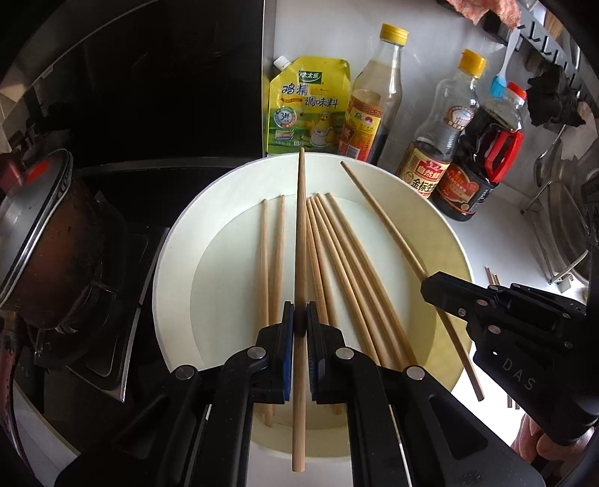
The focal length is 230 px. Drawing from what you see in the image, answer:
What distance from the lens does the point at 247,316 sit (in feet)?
0.665

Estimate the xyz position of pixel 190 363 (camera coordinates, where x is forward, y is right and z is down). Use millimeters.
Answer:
(150, -86, 89)

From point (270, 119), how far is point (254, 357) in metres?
0.358

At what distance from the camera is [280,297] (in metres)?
0.214

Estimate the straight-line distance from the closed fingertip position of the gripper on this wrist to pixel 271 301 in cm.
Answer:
8.7

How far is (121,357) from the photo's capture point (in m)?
0.178

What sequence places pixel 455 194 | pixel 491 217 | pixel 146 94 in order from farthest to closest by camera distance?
pixel 491 217 → pixel 455 194 → pixel 146 94

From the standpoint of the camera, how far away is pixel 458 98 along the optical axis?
17.4 centimetres

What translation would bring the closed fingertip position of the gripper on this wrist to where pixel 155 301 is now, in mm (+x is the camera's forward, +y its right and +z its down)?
(12, -107, 3)

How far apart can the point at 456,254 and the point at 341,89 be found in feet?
0.944

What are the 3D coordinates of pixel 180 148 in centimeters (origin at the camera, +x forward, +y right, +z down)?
(32.1, -20.1, -17.1)

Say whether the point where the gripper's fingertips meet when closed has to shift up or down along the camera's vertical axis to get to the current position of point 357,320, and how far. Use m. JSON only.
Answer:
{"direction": "down", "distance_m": 0.032}

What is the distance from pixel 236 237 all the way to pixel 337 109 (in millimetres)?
253

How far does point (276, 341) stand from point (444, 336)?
0.195 m

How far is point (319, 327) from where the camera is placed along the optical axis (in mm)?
96

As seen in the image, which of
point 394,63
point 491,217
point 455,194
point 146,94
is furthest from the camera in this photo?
point 491,217

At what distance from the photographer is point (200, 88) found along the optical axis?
0.771 ft

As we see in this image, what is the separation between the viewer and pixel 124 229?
21.0cm

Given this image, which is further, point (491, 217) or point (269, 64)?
point (491, 217)

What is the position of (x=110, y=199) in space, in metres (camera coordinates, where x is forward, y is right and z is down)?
(0.298, -0.335, -0.089)

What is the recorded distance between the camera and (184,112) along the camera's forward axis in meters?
0.265

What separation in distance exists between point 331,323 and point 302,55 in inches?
14.48

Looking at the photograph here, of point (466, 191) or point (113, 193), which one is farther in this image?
point (113, 193)

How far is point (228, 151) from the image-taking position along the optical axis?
0.331 metres

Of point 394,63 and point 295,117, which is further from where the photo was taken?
point 295,117

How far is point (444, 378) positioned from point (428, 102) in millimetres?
405

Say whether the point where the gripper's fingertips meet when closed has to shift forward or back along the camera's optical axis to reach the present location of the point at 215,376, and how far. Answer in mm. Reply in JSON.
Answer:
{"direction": "back", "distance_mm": 59}
